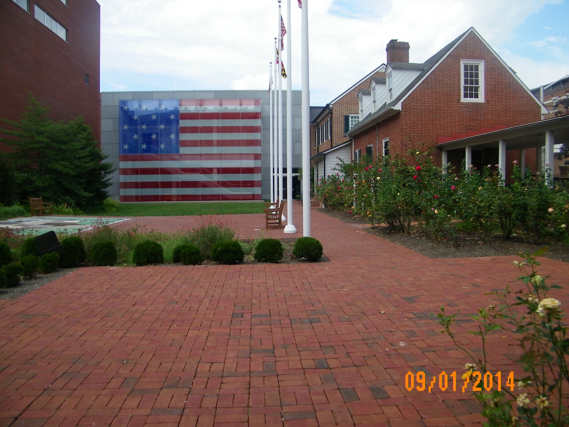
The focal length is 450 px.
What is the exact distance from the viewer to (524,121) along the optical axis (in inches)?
741

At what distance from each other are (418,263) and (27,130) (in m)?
24.0

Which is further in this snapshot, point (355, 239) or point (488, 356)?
point (355, 239)

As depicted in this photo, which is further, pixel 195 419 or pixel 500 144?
pixel 500 144

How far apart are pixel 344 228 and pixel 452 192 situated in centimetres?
514

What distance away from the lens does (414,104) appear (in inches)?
712

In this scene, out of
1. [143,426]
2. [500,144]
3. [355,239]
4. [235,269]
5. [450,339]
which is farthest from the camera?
[500,144]

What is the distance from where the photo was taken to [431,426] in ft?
9.93

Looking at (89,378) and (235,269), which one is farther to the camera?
(235,269)

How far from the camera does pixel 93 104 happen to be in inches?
1409

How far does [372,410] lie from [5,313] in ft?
15.6

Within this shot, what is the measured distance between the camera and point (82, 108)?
33.9 m

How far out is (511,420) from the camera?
2129 millimetres

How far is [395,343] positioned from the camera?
451cm

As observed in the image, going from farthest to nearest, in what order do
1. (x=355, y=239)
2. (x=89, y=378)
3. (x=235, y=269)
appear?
(x=355, y=239) > (x=235, y=269) > (x=89, y=378)

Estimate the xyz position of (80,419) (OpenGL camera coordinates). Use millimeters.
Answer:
(-1426, -1440, -3160)

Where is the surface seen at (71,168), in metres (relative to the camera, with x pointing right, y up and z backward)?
(-12.59, 2.65, -26.77)

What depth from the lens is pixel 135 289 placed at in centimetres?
679

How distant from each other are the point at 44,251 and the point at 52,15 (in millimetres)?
27649

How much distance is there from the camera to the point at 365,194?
14430 mm

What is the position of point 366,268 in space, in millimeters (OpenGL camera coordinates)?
(1460, -982, -8055)

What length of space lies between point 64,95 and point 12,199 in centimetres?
1102

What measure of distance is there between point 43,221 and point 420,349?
1838cm
